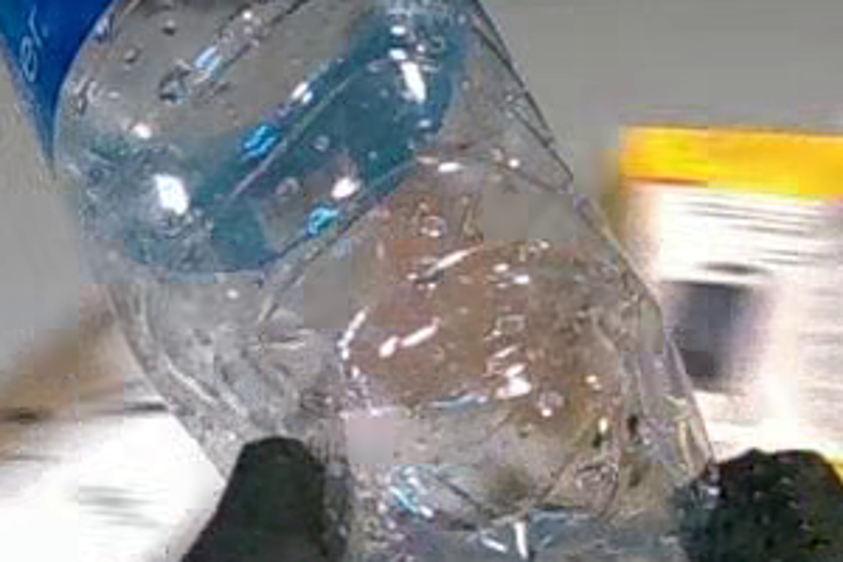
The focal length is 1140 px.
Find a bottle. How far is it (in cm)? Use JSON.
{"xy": [299, 144], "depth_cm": 11.1}
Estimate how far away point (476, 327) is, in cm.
10.4
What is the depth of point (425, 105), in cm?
11.5
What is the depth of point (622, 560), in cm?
10.5
